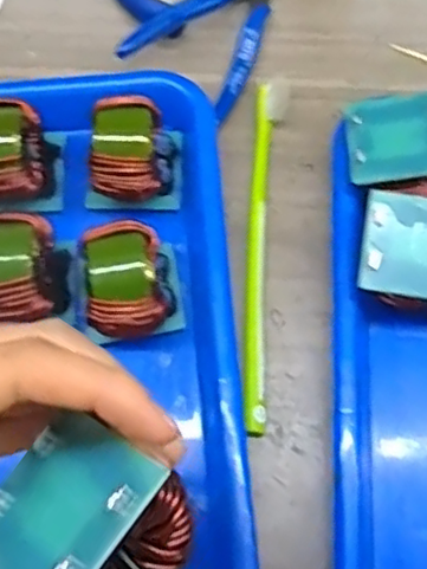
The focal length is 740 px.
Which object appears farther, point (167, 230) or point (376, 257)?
point (167, 230)

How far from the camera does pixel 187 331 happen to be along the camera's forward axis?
1.185ft

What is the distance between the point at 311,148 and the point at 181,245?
9.0 centimetres

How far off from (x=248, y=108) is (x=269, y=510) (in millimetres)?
210

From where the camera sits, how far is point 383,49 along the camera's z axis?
1.386 ft

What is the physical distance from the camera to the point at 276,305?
372 mm

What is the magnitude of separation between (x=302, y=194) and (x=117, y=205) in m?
0.097

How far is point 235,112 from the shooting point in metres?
0.403

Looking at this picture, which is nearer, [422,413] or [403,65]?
[422,413]

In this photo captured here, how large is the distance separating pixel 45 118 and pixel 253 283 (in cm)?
13.8

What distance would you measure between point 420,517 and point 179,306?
5.76 inches

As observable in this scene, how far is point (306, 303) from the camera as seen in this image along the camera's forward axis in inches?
14.75

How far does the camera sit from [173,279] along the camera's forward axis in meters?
0.366

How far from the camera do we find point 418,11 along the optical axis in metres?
0.433

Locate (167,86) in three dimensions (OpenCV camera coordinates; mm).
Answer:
(-24, -104, 386)

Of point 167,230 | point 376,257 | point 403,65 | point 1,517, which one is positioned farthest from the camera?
point 403,65

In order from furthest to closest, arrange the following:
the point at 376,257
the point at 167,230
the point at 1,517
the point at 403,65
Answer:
the point at 403,65 → the point at 167,230 → the point at 376,257 → the point at 1,517

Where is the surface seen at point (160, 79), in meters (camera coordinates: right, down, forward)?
(-0.027, -0.107, 0.385)

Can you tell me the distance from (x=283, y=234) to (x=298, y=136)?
5.7 cm

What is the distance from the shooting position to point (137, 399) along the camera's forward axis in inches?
7.24

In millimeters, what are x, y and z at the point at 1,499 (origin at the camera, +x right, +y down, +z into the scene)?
(-57, 58, 208)

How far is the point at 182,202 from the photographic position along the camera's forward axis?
382mm
